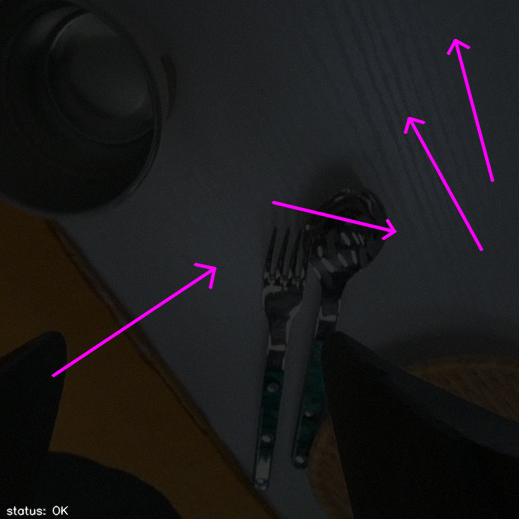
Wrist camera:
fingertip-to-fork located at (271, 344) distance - 165 mm
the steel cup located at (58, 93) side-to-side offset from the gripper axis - 68 mm left
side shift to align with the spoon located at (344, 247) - 75 mm right
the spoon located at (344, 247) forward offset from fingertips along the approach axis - 92 mm
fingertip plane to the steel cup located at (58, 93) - 145 mm
